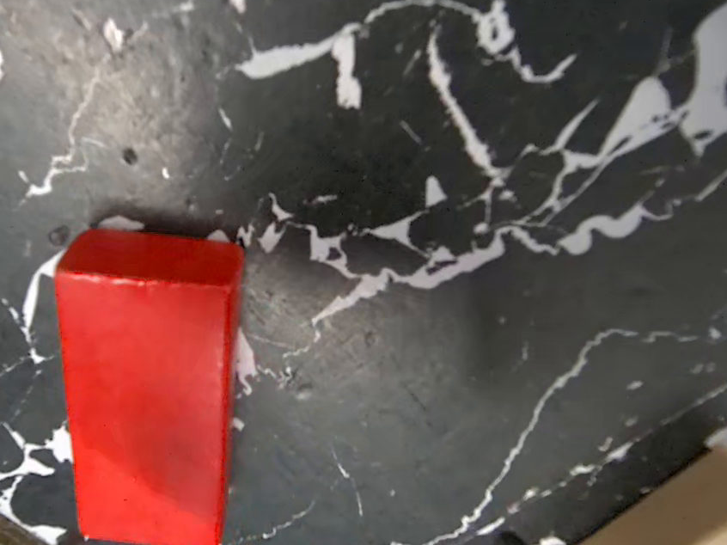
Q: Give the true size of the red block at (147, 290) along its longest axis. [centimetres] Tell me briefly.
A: 6.1 cm or so.
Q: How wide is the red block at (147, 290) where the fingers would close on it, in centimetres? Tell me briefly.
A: Roughly 2.9 cm.
